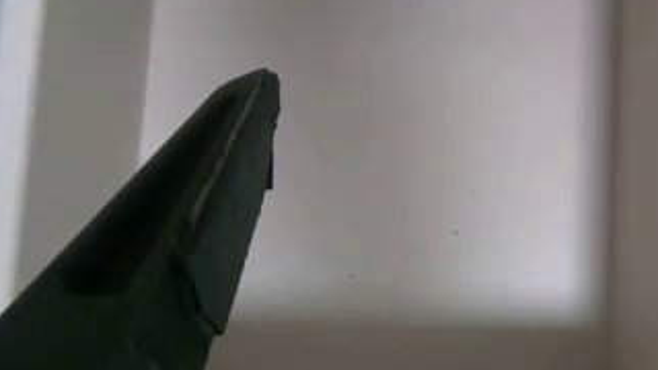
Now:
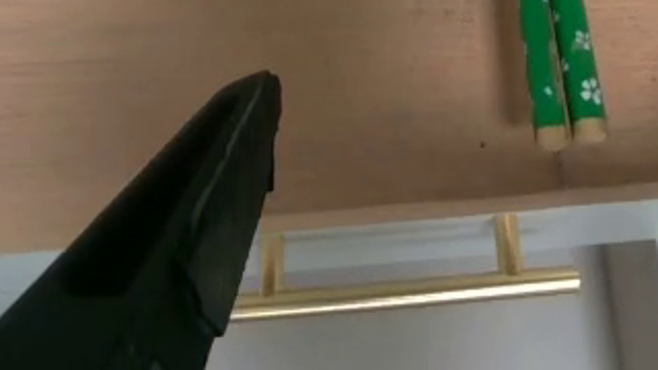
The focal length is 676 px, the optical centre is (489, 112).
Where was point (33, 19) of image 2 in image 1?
out of view
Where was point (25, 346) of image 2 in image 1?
on the gripper
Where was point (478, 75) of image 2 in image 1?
out of view
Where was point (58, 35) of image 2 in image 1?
out of view
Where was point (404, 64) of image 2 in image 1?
out of view
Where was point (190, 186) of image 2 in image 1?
on the gripper
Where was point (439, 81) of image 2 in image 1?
out of view
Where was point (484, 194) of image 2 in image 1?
out of view
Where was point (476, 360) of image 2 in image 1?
[451, 42]
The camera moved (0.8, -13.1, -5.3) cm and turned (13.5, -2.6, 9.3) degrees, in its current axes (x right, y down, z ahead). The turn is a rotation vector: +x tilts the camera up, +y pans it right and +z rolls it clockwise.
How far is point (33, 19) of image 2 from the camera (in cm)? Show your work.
Same point in image 1: out of view, so can't triangulate
Depth: about 16.8 cm
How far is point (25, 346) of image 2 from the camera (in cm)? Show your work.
Same point in image 1: it moves with the camera, so can't triangulate
Depth: about 6.8 cm
